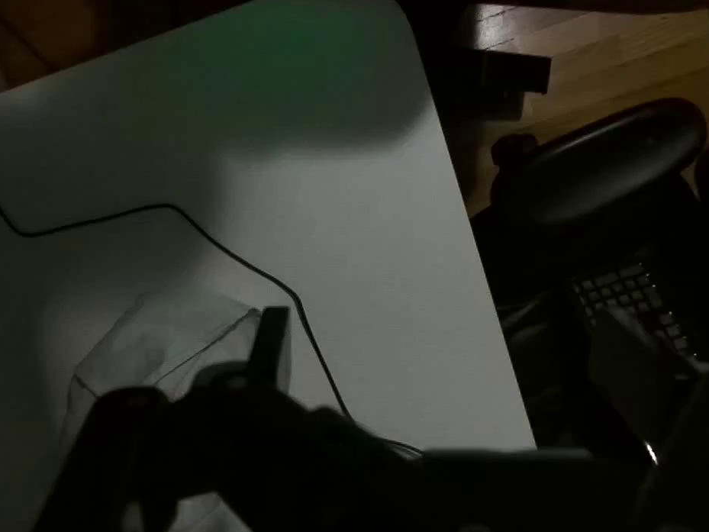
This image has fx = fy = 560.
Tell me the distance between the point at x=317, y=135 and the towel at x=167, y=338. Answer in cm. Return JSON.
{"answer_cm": 26.8}
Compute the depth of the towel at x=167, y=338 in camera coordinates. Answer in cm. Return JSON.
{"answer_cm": 59.0}
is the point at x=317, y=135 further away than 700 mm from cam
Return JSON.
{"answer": false}
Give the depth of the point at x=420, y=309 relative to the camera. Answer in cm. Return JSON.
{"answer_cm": 60.6}
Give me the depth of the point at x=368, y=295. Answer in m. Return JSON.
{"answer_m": 0.605}
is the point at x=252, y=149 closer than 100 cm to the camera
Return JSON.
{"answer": true}
